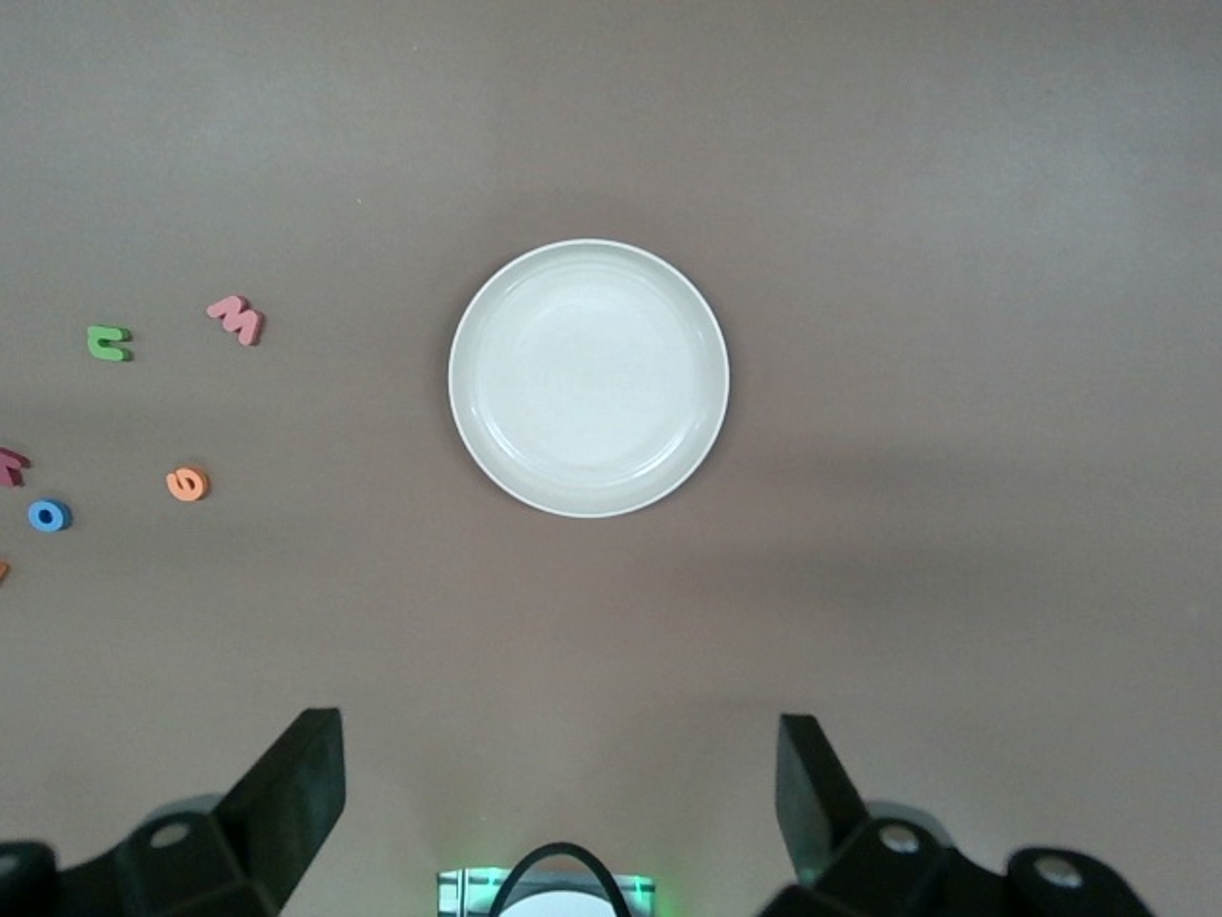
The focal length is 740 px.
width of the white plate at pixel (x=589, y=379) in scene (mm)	198
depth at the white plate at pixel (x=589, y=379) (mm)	542
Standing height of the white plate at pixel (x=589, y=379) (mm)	18
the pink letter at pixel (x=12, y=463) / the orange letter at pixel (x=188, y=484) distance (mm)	126
